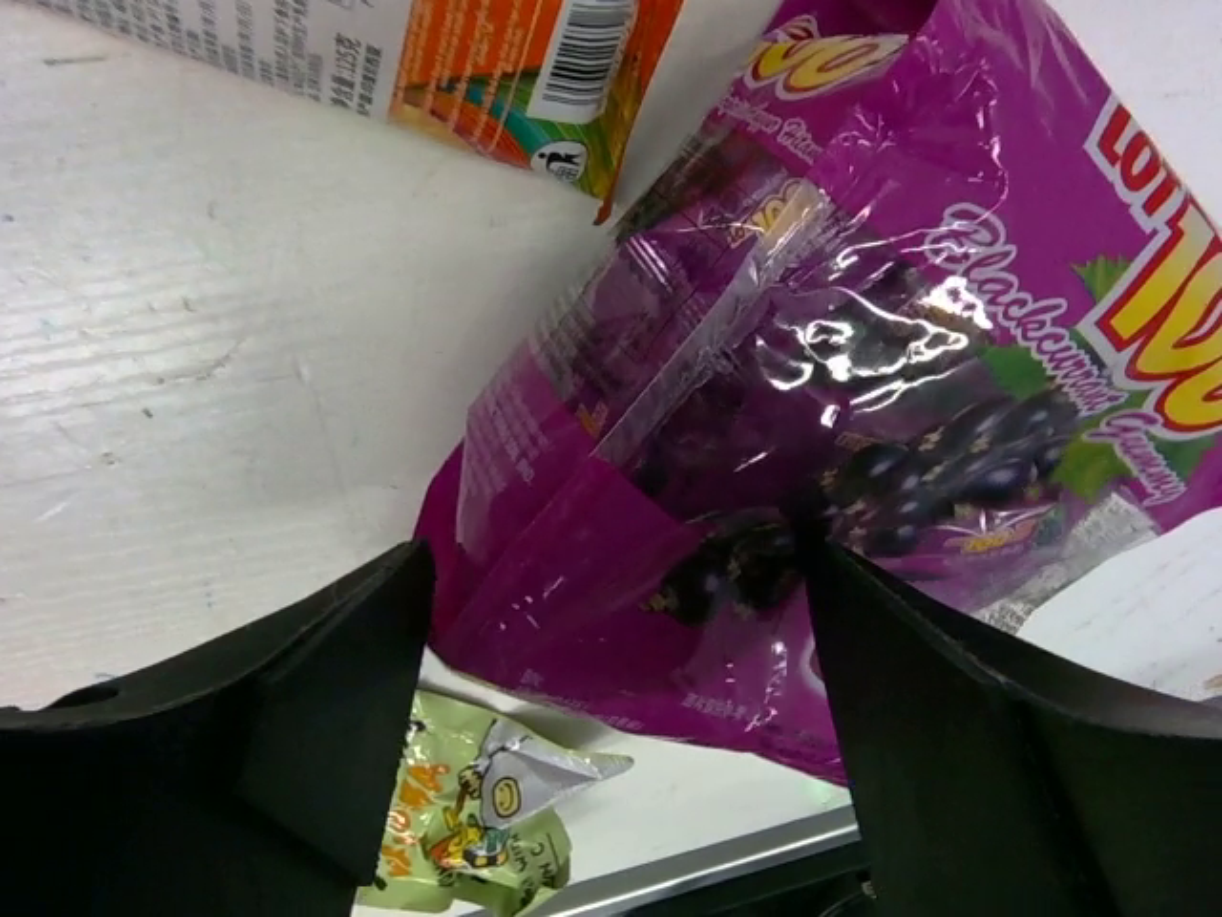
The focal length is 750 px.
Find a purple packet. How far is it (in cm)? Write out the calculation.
Pixel: (860, 316)
Edge pixels: (632, 731), (1116, 101)
Span in the image = sqrt((1116 - 632)**2 + (731 - 101)**2) = 794 px
Real span ~ 12.7 cm
Depth = focal length * real span / span in the image = 750 * 12.7 / 794 = 12.0 cm
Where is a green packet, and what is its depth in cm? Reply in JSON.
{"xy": [478, 835], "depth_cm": 21.6}
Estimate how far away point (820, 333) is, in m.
0.112
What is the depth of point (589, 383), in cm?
11.4
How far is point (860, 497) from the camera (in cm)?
12.8
